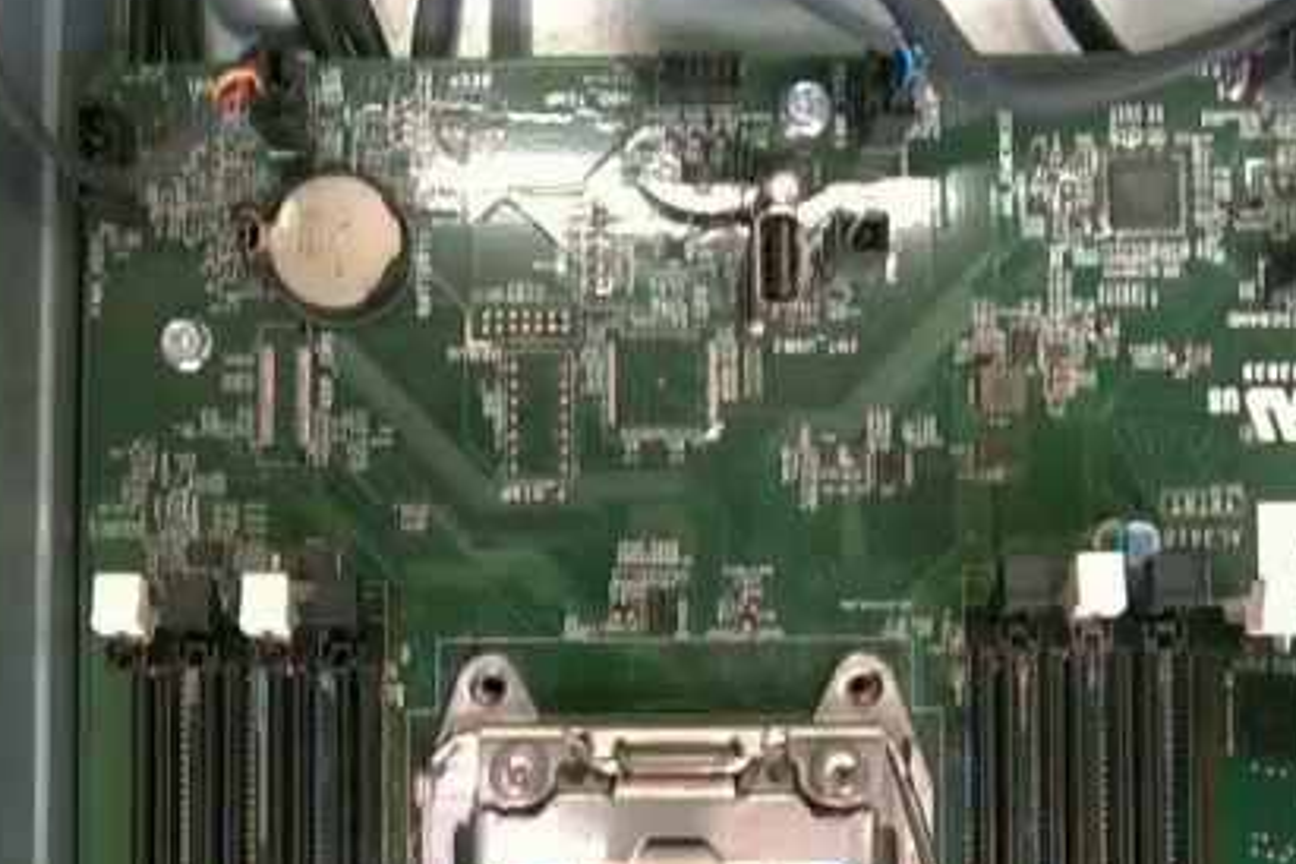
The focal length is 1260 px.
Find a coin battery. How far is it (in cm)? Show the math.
Location: (332, 244)
Endpoints: (290, 194), (385, 303)
Apparent size = sqrt((385 - 290)^2 + (303 - 194)^2) = 145 px
Physical size: about 2.1 cm
Distance = focal length * physical size / apparent size = 1260 * 2.1 / 145 = 18.2 cm
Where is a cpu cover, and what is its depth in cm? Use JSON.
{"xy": [673, 774], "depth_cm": 18.1}
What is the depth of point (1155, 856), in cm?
18.1
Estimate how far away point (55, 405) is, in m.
0.185
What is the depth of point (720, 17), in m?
0.204
